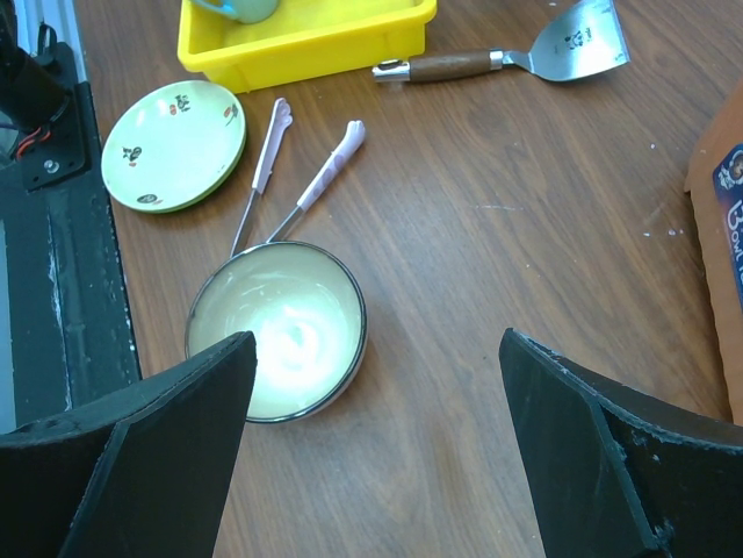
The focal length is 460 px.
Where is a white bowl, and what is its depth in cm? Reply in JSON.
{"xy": [280, 331], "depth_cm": 37.1}
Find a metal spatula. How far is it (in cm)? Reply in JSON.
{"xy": [546, 52], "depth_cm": 43.1}
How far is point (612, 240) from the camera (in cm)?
36.7
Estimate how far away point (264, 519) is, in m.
0.34
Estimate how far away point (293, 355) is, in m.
0.36
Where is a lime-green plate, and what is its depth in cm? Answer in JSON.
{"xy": [175, 142], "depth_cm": 46.5}
